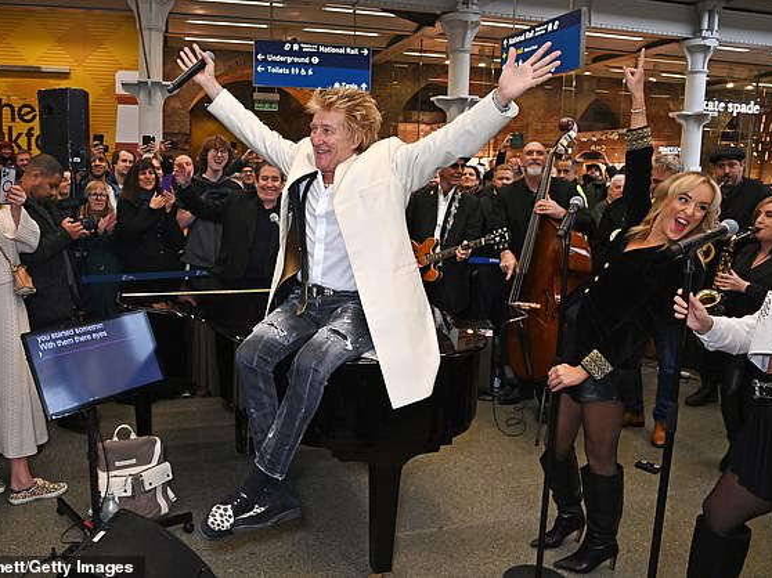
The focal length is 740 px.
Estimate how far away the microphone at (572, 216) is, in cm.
317.6
